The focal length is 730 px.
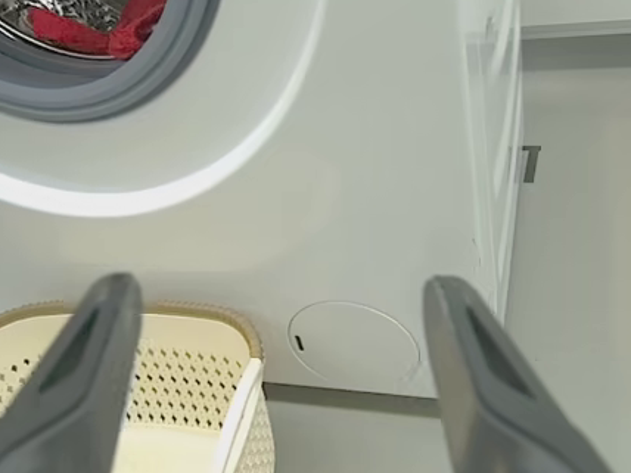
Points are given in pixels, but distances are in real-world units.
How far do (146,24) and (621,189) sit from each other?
0.536 metres

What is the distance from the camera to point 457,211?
465 millimetres

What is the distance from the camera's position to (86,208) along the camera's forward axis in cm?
55.0

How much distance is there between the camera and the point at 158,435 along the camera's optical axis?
2.083 ft

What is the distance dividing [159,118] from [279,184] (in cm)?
9.7

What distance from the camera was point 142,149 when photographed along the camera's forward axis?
518mm

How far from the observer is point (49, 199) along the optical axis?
1.830 feet

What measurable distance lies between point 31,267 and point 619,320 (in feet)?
1.679

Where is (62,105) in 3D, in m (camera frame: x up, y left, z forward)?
(0.094, 0.180, 0.506)

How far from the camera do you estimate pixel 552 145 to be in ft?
2.903

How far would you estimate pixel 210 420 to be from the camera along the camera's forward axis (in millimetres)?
617

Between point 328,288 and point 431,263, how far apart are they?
0.266ft

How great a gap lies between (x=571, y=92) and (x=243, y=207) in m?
0.619

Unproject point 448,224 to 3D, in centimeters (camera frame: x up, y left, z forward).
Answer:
(0.8, -8.4, 47.4)

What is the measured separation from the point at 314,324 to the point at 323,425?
0.342 ft

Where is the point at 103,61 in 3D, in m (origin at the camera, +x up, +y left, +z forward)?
(0.129, 0.155, 0.523)

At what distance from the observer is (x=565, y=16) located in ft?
3.126

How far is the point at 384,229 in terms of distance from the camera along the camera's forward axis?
0.488 meters
